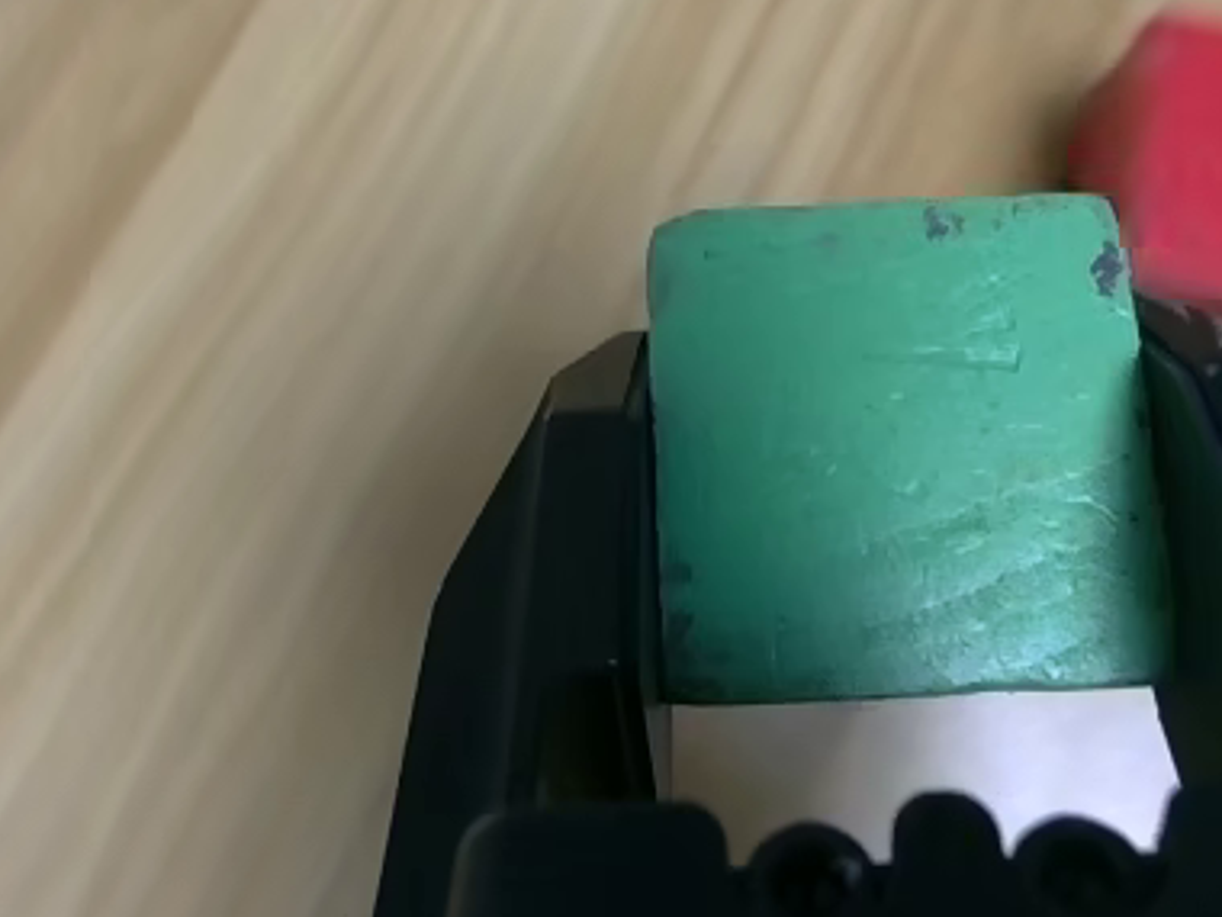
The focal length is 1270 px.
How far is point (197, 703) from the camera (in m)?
0.184
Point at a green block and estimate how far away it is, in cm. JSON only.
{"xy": [905, 445], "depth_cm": 10.8}
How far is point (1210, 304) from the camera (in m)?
0.175
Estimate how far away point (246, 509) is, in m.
0.192
